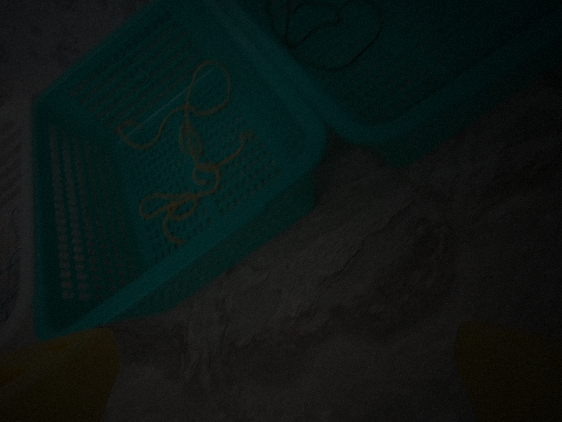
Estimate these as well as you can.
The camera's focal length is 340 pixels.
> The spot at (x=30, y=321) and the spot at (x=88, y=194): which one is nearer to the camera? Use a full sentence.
In the depth comparison of the spot at (x=30, y=321) and the spot at (x=88, y=194), the closer one is the spot at (x=30, y=321).
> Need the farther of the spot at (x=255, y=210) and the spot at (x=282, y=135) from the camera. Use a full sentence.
In this photo, of the spot at (x=255, y=210) and the spot at (x=282, y=135), the more distant one is the spot at (x=282, y=135).
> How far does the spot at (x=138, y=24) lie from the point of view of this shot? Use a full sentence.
The camera depth at the spot at (x=138, y=24) is 0.415 m.
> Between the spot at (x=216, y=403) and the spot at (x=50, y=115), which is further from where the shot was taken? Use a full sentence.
From the camera's viewpoint, the farther of the spot at (x=50, y=115) and the spot at (x=216, y=403) is the spot at (x=50, y=115).
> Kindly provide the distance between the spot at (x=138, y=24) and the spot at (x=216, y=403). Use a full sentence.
A string stretched from the spot at (x=138, y=24) to the spot at (x=216, y=403) would measure 0.428 m.
